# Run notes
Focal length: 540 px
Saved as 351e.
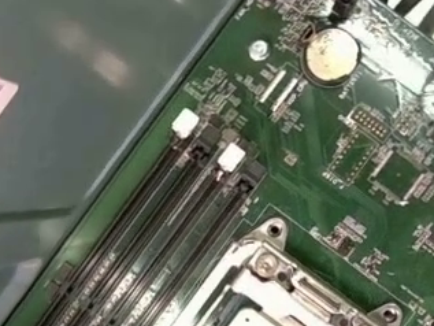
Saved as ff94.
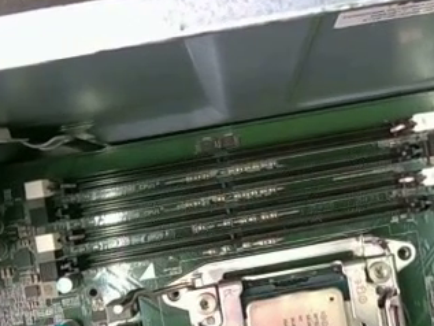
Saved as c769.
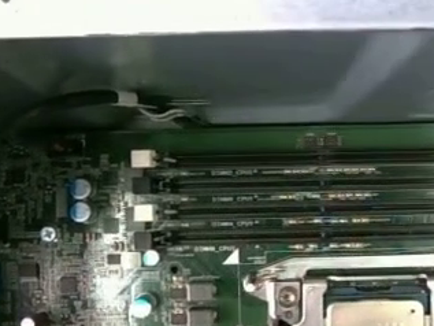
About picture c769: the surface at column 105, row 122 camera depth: 21.5 cm
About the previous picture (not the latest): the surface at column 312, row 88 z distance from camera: 17.8 cm
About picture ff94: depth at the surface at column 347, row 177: 21.4 cm
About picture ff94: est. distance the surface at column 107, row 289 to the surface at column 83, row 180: 4.5 cm
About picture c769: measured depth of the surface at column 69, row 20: 7.3 cm
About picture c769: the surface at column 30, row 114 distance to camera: 16.5 cm
